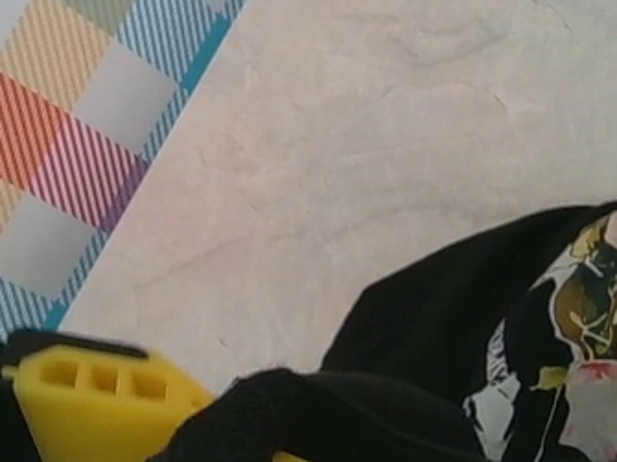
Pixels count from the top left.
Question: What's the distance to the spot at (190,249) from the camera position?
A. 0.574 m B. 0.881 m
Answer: A

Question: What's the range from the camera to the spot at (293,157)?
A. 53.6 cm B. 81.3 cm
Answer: A

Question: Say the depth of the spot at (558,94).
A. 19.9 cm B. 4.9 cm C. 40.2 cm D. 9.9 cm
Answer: C

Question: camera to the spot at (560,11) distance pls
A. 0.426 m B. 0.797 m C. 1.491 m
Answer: A

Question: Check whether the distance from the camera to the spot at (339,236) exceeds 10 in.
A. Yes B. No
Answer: A

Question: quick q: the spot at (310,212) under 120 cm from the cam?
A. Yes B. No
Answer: A

